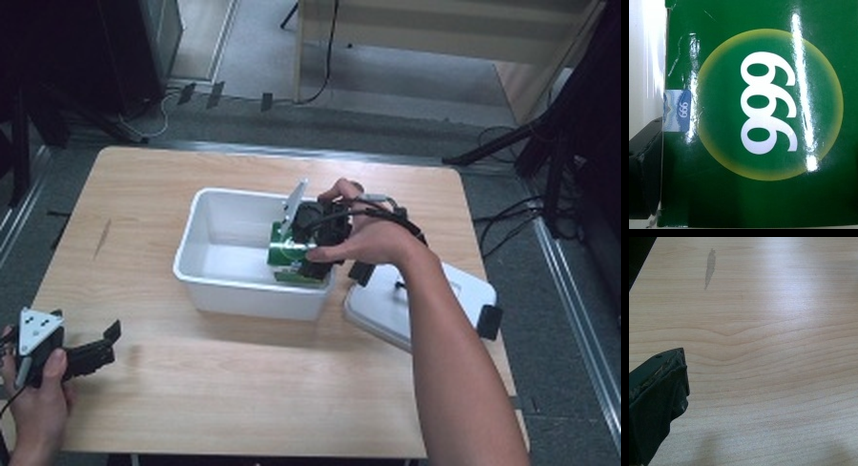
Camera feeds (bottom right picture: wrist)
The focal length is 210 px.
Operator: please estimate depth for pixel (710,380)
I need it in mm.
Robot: It's about 139 mm away.
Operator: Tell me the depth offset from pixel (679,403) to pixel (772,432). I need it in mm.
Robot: Roughly 30 mm farther from the camera.
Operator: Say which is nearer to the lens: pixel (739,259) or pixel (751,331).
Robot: Pixel (751,331) sits closer.
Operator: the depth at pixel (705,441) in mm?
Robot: I'd say 114 mm.
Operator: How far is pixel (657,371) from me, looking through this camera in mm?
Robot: About 72 mm.
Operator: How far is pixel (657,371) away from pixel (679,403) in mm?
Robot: Around 19 mm, point to point.
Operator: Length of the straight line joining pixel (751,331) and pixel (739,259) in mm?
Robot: I'd say 125 mm.
